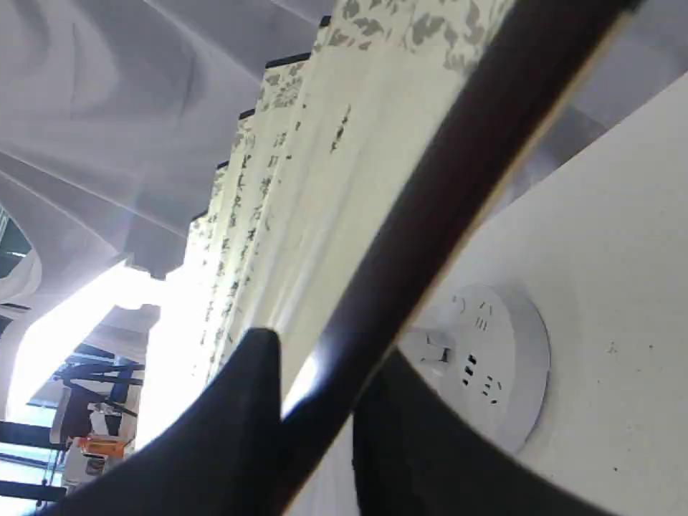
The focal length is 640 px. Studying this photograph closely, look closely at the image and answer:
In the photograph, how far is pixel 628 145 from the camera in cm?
50.2

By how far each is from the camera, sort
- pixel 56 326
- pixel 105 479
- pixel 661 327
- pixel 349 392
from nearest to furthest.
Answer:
1. pixel 105 479
2. pixel 349 392
3. pixel 56 326
4. pixel 661 327

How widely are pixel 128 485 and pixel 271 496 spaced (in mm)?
39

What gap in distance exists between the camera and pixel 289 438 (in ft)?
0.331

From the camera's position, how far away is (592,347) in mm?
473

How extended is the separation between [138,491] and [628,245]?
1.520 feet

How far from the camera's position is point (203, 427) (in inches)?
3.21

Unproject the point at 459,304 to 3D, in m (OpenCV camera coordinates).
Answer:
(0.108, 0.043, 0.610)

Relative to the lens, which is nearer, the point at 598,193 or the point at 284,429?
the point at 284,429

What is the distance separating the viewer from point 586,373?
47.1cm

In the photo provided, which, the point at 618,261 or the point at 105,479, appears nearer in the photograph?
the point at 105,479

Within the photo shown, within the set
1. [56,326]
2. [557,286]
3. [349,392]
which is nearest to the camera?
[349,392]

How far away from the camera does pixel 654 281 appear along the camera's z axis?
43.9 centimetres

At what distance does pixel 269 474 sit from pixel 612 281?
428 millimetres

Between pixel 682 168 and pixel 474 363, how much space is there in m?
0.224

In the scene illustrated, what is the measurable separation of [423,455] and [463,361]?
0.515m

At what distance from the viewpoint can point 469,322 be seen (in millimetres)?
586

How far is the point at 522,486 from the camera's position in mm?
69

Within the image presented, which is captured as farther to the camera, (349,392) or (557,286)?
(557,286)

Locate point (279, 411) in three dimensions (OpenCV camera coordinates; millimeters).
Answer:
(-10, 24, 102)

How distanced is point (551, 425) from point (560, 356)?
0.051 meters

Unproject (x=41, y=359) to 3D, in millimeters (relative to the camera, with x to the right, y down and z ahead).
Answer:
(-141, 47, 299)

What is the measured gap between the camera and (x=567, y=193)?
551 mm
